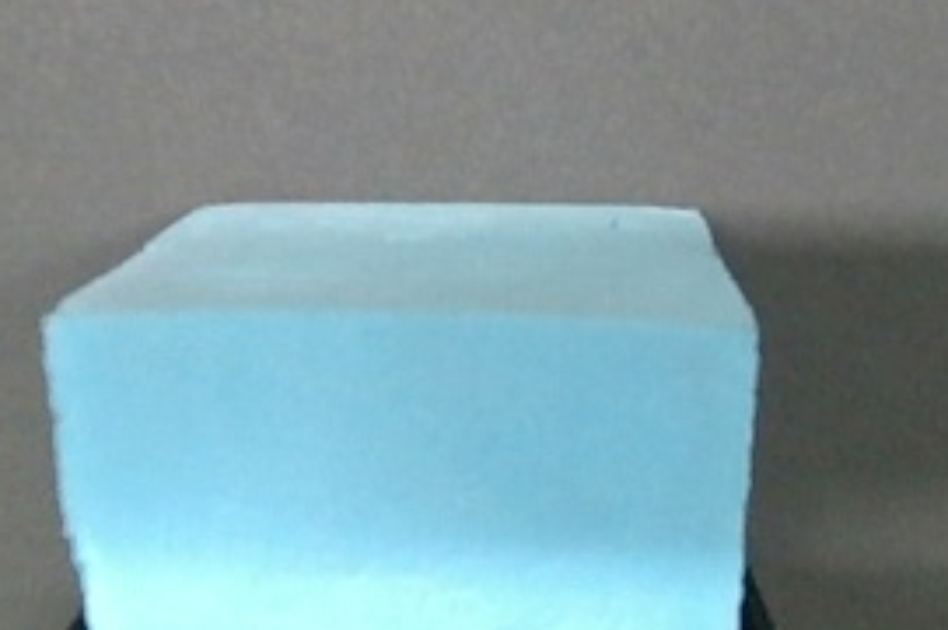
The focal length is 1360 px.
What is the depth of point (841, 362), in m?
0.170
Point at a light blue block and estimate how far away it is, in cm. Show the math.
Pixel: (400, 467)
Opposite edges: (82, 582), (739, 582)
Apparent span = 739 - 82 = 657 px
Actual span ~ 5.2 cm
Depth = focal length * actual span / apparent span = 1360 * 5.2 / 657 = 10.8 cm
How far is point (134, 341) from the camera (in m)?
0.103
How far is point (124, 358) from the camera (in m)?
0.104
